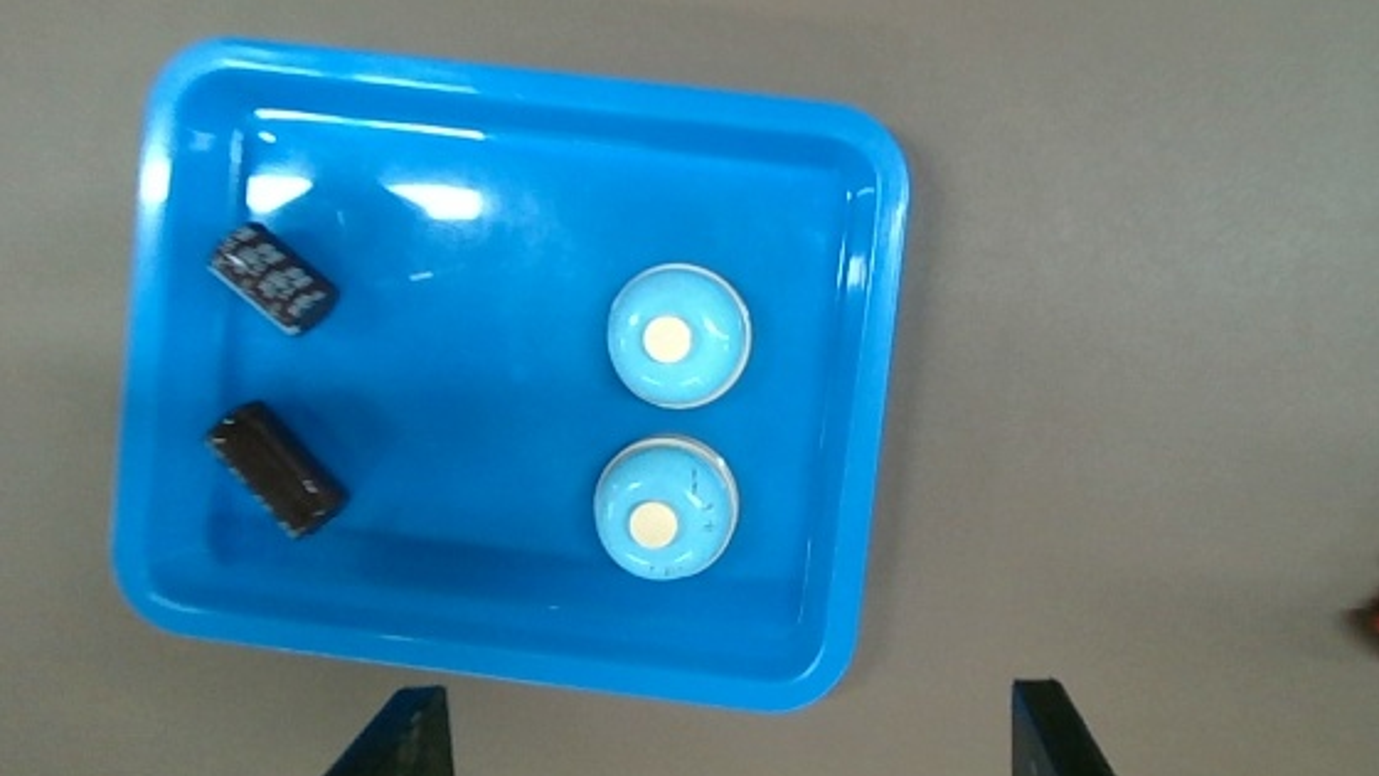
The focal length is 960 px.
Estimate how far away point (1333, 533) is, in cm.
43.5
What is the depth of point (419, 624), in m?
0.428
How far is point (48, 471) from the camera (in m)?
0.450
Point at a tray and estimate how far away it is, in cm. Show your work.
Position in the image: (493, 80)
Edges: (130, 332), (883, 417)
Size in the image = √((883 − 130)² + (417 − 332)²) = 758 px
Real size ≈ 32.4 cm
Distance = focal length × real size / size in the image = 960 × 32.4 / 758 = 41.0 cm
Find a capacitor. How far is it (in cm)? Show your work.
Position in the image: (274, 282)
Edges: (225, 241), (320, 319)
Size in the image = √((320 − 225)² + (319 − 241)²) = 123 px
Real size ≈ 5.1 cm
Distance = focal length × real size / size in the image = 960 × 5.1 / 123 = 39.8 cm
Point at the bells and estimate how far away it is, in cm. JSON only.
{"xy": [675, 336], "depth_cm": 39.1}
